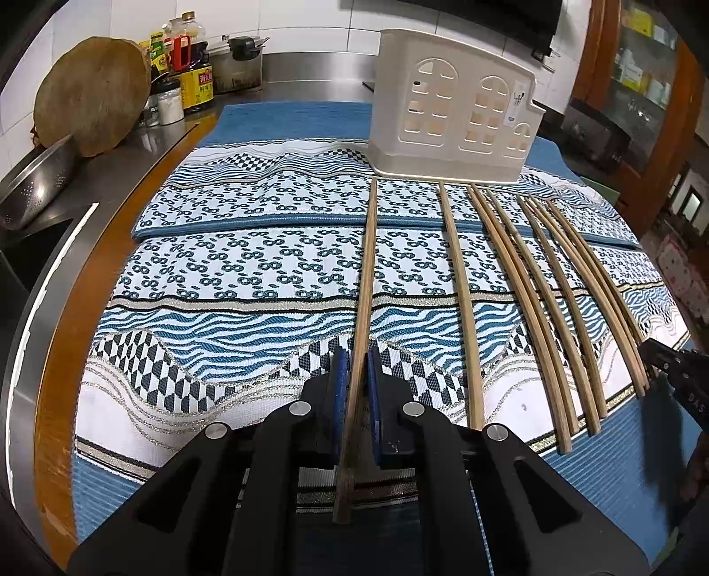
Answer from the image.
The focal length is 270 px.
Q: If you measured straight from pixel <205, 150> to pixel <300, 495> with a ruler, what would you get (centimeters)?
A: 34.2 cm
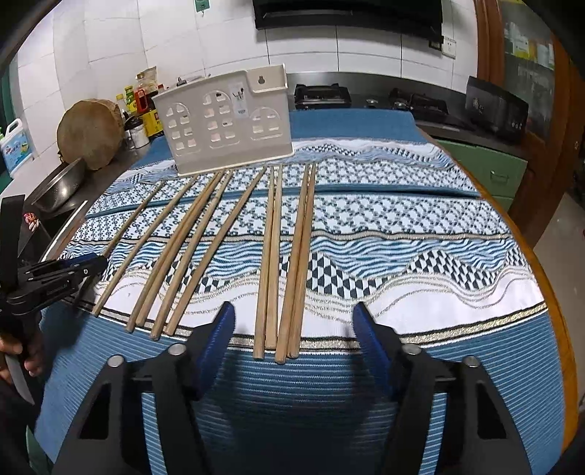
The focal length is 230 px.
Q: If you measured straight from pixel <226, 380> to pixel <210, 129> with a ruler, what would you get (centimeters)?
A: 29.9 cm
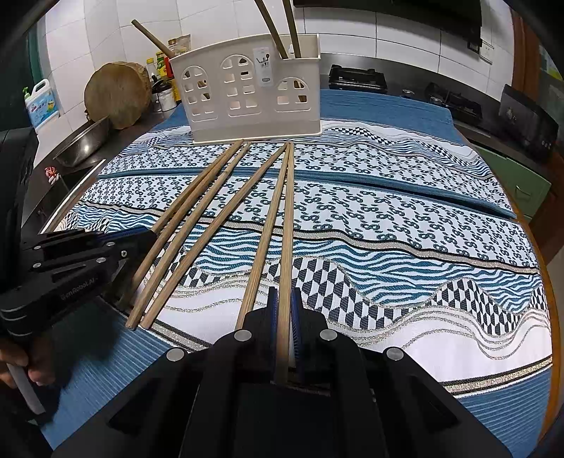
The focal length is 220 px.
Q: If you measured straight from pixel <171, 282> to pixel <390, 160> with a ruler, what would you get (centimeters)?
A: 24.5 cm
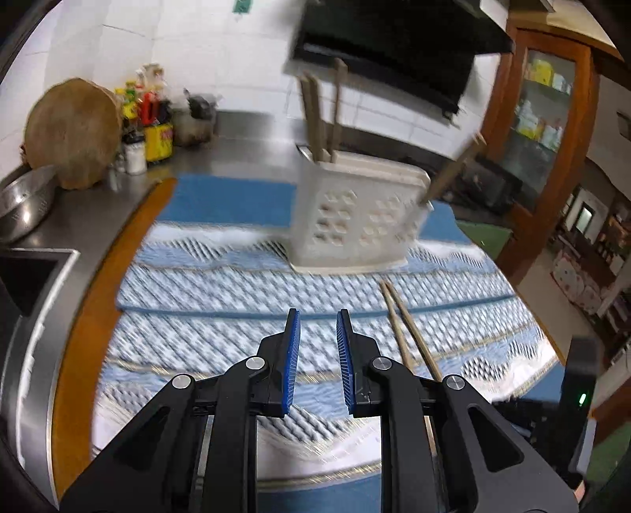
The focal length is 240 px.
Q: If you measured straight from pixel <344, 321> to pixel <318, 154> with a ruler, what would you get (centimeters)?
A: 17.4 cm
